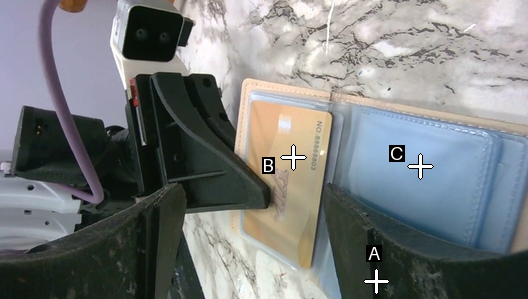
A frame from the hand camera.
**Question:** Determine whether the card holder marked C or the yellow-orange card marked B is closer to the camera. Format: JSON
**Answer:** {"estimate": "card holder"}

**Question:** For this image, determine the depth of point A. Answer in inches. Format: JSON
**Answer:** {"estimate_in": 3.1}

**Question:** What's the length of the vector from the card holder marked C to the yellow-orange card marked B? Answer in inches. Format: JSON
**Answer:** {"estimate_in": 2.6}

